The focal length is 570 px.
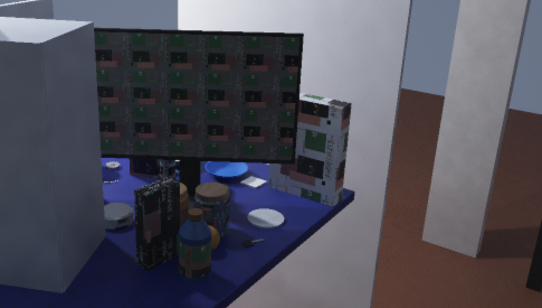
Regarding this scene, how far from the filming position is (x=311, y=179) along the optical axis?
154.7cm

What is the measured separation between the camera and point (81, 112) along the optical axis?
3.679 feet

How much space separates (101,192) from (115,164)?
0.431 metres

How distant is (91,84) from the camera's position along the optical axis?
1.157 meters

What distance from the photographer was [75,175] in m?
1.126

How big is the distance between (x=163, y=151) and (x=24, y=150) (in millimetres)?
487

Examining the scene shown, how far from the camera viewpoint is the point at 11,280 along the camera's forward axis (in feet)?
3.708

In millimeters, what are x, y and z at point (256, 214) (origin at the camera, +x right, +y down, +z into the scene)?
(-38, 154, 1468)

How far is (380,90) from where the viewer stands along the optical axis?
1.742 meters

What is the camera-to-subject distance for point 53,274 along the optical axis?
1.112 m

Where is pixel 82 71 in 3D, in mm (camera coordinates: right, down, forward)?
(-378, -166, 1106)

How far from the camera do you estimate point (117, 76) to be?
138.5cm

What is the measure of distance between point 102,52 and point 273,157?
509mm

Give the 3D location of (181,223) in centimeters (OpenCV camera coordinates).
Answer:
(-20.9, 16.2, 132.9)

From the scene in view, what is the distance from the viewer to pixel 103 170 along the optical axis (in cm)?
166.5

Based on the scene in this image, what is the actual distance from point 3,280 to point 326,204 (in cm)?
81.7

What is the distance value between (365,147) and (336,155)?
0.368 m
